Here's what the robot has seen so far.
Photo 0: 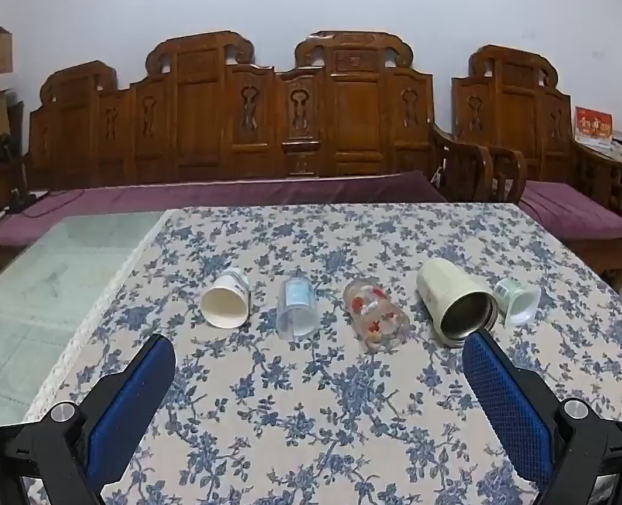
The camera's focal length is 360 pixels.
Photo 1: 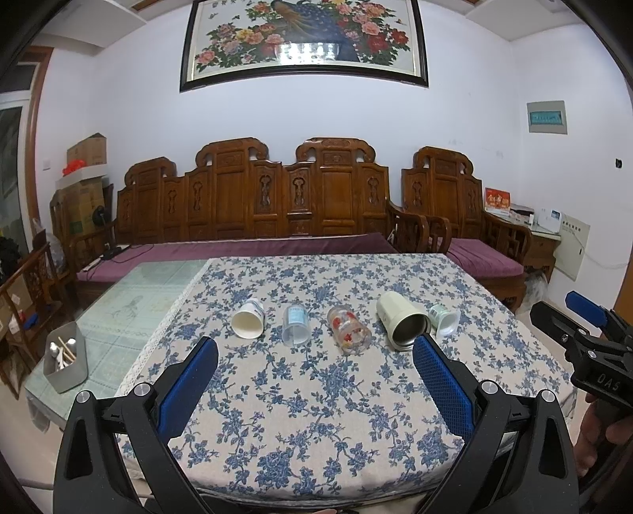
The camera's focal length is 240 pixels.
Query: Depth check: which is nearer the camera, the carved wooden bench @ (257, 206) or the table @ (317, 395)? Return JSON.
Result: {"value": "table"}
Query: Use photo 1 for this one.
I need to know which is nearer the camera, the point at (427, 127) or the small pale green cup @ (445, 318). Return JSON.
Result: {"value": "small pale green cup @ (445, 318)"}
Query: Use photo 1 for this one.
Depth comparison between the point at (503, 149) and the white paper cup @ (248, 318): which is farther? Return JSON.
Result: {"value": "point at (503, 149)"}
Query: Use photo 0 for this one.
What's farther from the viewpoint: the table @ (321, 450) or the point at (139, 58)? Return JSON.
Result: {"value": "point at (139, 58)"}
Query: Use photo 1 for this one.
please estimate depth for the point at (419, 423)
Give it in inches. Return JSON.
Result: {"value_in": 11.9}
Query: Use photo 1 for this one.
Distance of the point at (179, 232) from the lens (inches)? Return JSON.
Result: {"value_in": 60.6}
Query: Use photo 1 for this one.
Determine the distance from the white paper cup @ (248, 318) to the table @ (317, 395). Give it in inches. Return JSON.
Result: {"value_in": 8.6}
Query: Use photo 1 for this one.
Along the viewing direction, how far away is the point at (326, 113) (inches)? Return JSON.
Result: {"value_in": 54.8}
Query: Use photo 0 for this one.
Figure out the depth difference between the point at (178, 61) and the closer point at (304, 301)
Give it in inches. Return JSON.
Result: {"value_in": 36.2}
